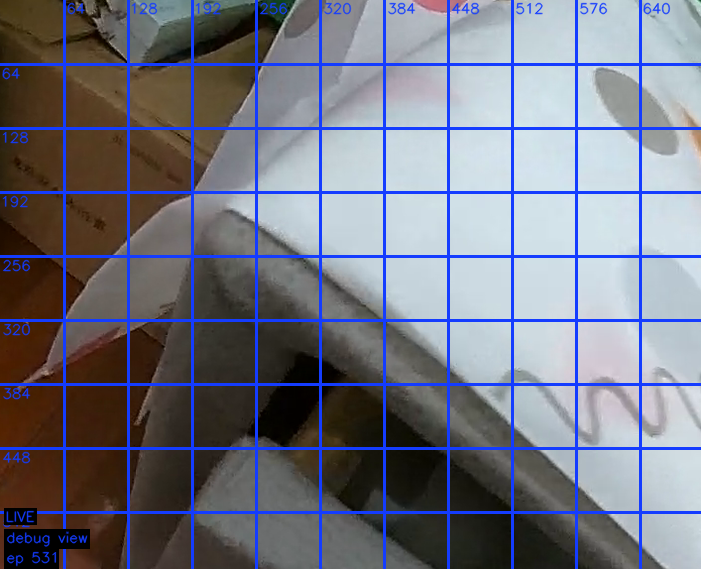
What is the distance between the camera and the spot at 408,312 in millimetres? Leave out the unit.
84
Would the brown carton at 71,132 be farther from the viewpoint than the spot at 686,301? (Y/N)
Y.
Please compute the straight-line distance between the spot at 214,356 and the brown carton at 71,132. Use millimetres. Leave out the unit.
385
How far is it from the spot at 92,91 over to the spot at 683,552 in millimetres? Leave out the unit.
426
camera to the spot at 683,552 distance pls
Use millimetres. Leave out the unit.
81
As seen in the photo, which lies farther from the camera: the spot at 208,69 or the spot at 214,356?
spot at 208,69
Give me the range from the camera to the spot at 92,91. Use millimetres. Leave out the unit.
387
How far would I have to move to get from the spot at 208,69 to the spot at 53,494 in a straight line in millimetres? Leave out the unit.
360
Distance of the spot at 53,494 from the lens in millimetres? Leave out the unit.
447
